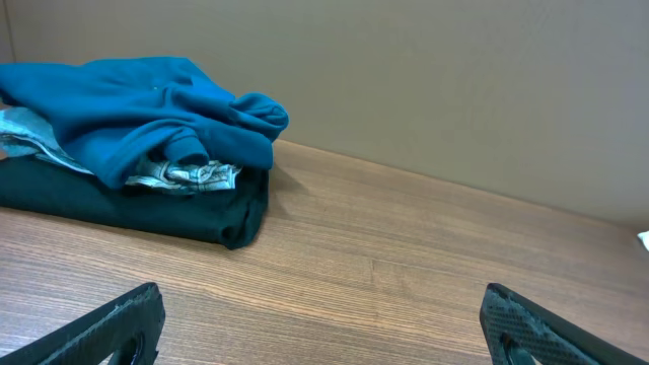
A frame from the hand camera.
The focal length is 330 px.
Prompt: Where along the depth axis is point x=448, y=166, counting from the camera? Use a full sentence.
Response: Point x=448, y=166 is at a depth of 634 mm.

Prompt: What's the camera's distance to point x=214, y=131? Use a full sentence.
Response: Point x=214, y=131 is at a depth of 329 mm.

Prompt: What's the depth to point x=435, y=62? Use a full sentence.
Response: The scene depth at point x=435, y=62 is 539 mm.

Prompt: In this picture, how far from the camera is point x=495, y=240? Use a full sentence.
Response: From where the picture was taken, point x=495, y=240 is about 497 mm away.

